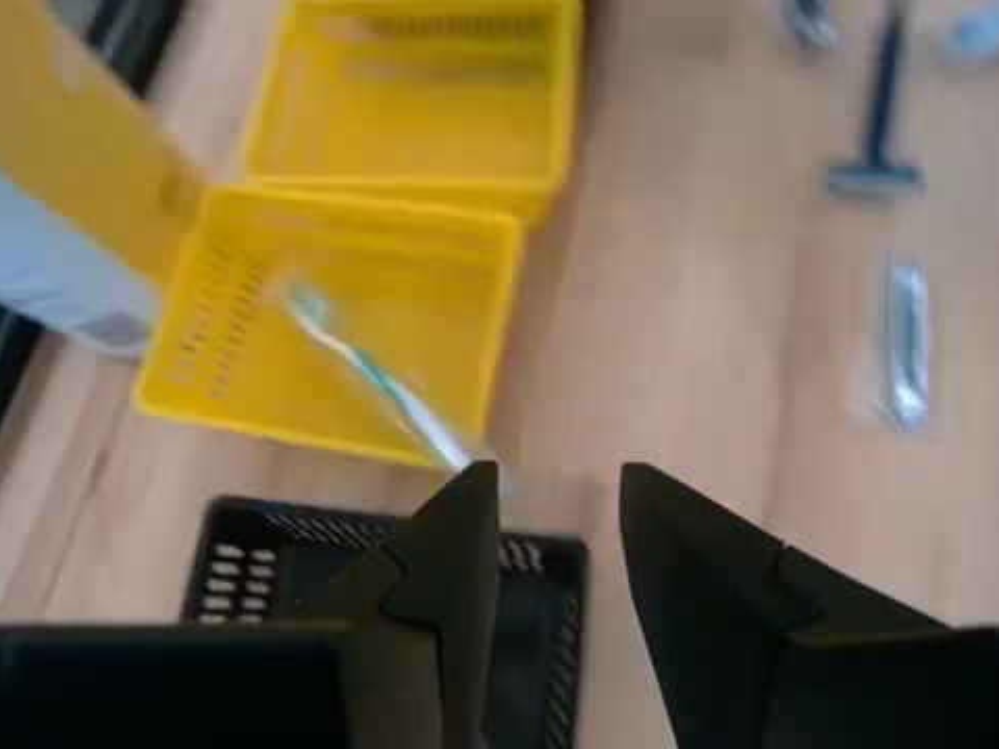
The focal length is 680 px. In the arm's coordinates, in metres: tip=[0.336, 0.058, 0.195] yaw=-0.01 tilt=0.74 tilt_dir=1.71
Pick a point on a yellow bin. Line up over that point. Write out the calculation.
Yellow bin: pixel (415, 111)
Spot straight below the gripper: (583, 584)
Gap right in the image ≈ -0.084 m
Gap up in the image ≈ 0.260 m
Image right, in the arm's axes = (cos(yaw), sin(yaw)) = (cos(-0.01), sin(-0.01)) = (1.000, -0.010)
Image up, in the arm's axes = (-sin(yaw), cos(yaw)) = (0.010, 1.000)
Move = gap right × image right + gap up × image up = -0.084 × (1.000, -0.010) + 0.260 × (0.010, 1.000) = (-0.081, 0.261) m
New position = tip + move = (0.336, 0.058) + (-0.081, 0.261) = (0.255, 0.319) m
Distance to move = √((-0.081)² + 0.261²) = 0.273 m
Lined up before the move (within 0.02 m)? 0.273 ≥ 0.02, so no
